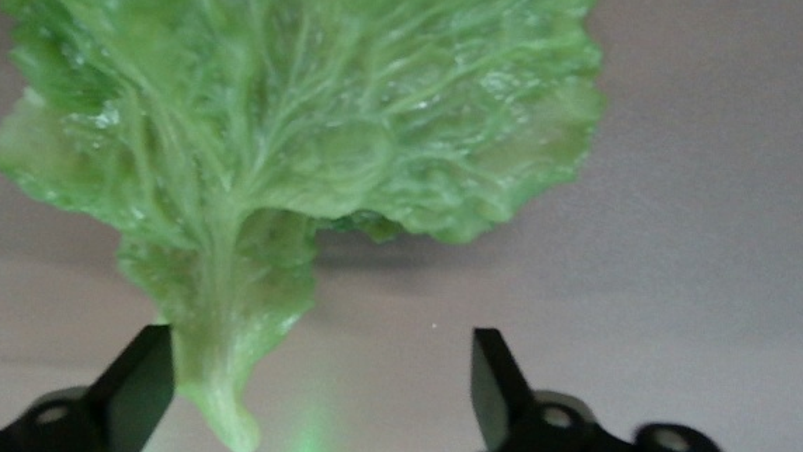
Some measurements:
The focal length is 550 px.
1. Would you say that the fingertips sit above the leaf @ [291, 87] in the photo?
no
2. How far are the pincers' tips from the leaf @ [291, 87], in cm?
approx. 9.7cm
